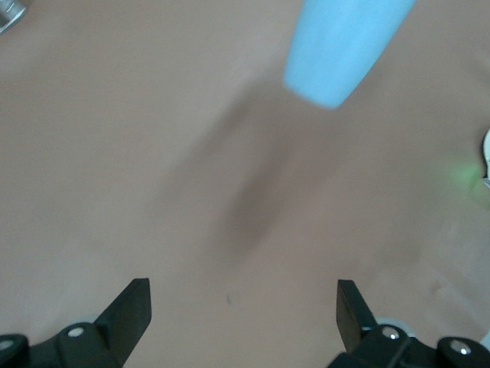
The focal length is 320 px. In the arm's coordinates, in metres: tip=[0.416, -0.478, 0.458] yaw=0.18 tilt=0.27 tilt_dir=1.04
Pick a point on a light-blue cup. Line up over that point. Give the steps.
Light-blue cup: at (350, 18)
Going straight down, the gripper lands at: (217, 239)
Error right in the picture ≈ 0.104 m
Error up in the picture ≈ 0.214 m
Picture right, in the arm's axes = (cos(yaw), sin(yaw)) = (cos(0.18), sin(0.18)) = (0.984, 0.179)
Picture up, in the arm's axes = (-sin(yaw), cos(yaw)) = (-0.179, 0.984)
Move = error right × picture right + error up × picture up = 0.104 × (0.984, 0.179) + 0.214 × (-0.179, 0.984) = (0.064, 0.229) m
Goal = tip + move = (0.416, -0.478) + (0.064, 0.229) = (0.480, -0.249) m
Distance to move = √(0.064² + 0.229²) = 0.238 m
Lined up before the move (within 0.02 m)? 0.238 ≥ 0.02, so no
